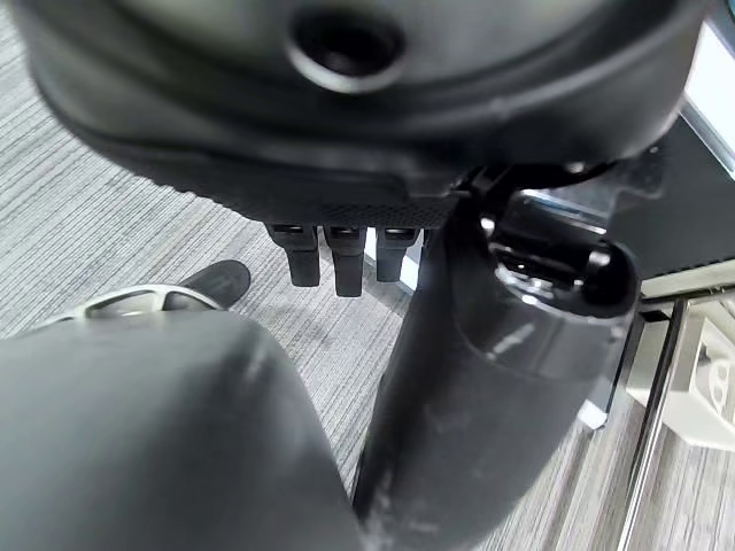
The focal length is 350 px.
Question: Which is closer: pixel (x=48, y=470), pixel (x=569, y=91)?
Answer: pixel (x=569, y=91)

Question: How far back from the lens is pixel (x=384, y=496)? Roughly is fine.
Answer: 3 inches

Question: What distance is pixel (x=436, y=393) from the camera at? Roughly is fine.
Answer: 3 inches

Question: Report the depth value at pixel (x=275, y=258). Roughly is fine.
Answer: 24 inches

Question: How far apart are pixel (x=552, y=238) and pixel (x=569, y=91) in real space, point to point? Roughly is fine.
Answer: 1 inch

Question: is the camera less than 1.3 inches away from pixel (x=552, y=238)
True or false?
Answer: false

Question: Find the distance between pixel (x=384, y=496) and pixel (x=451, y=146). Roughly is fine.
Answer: 3 inches

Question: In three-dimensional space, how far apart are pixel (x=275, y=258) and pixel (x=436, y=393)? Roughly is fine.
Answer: 23 inches

